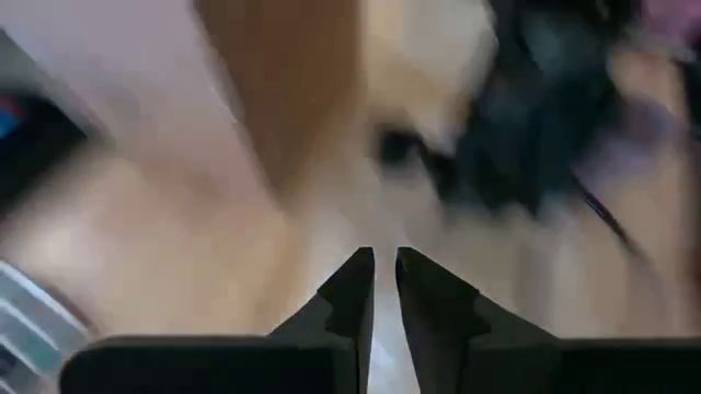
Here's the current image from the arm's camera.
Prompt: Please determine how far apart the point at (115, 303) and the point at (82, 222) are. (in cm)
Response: 12.4

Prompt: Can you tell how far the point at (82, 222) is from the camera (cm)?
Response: 42.8

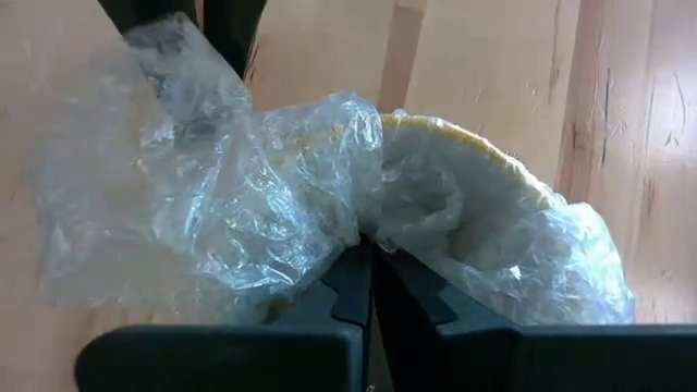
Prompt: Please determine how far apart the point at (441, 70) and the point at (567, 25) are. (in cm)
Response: 6.9

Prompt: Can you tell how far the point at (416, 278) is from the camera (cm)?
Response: 7.6

